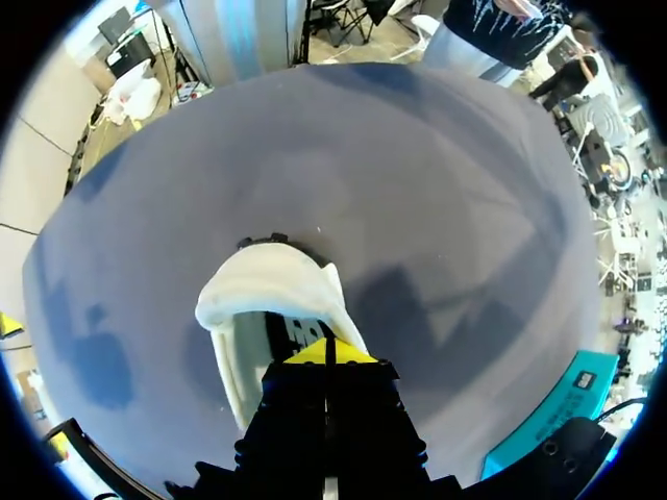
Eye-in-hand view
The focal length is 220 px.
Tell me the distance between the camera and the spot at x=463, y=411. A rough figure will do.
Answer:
0.18 m
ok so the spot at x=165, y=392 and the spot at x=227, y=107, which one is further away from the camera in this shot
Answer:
The spot at x=227, y=107
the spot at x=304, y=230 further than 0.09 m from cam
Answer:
Yes
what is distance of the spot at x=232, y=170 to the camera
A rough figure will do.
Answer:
0.19 m
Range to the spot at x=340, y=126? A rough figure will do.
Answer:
0.20 m
